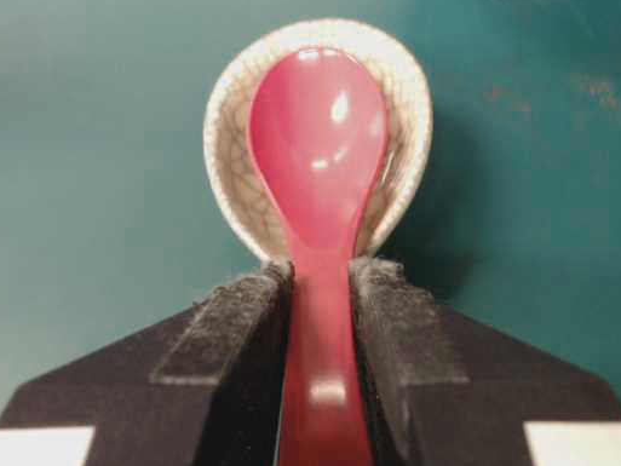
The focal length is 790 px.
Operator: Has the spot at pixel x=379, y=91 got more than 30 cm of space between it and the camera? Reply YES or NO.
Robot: NO
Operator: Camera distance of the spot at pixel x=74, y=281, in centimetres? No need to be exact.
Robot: 23 cm
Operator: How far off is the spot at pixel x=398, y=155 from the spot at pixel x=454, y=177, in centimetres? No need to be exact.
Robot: 3 cm
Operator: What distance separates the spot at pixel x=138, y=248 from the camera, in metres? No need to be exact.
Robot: 0.24 m
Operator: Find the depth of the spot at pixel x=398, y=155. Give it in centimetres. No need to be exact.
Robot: 22 cm
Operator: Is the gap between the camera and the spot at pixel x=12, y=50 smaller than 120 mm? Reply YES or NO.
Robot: NO
